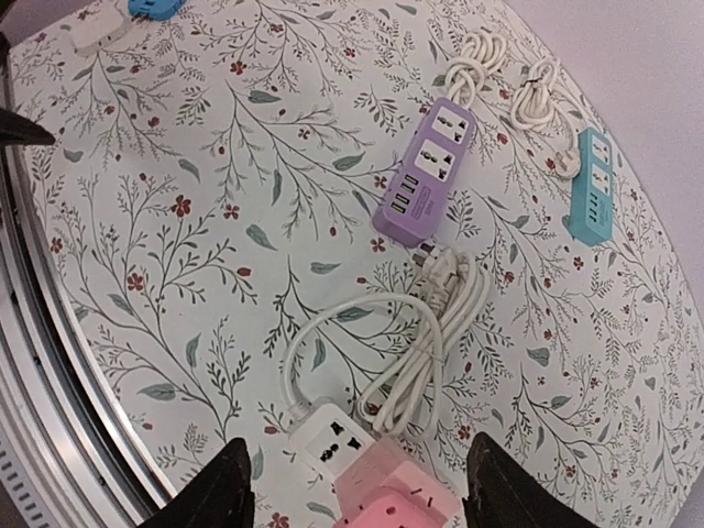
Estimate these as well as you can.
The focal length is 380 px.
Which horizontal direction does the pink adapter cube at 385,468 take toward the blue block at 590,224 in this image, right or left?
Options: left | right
right
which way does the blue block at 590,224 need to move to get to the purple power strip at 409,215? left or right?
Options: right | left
left
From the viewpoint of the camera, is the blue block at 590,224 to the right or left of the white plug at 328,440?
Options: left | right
right
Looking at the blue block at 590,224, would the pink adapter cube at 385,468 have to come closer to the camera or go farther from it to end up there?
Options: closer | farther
farther
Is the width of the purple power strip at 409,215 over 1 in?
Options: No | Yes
Yes
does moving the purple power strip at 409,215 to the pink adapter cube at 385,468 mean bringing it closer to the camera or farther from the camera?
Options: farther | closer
closer
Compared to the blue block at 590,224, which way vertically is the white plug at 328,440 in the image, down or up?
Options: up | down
down
